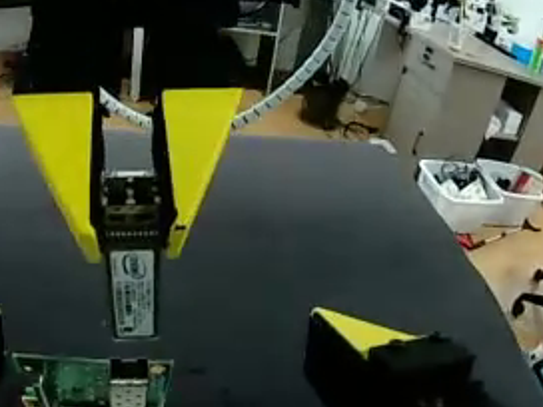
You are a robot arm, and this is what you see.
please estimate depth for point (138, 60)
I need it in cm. 212 cm
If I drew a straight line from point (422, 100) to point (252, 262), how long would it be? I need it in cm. 174 cm
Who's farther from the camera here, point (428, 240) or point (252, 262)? Point (428, 240)
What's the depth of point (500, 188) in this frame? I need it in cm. 206 cm
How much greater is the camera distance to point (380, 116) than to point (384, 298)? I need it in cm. 202 cm
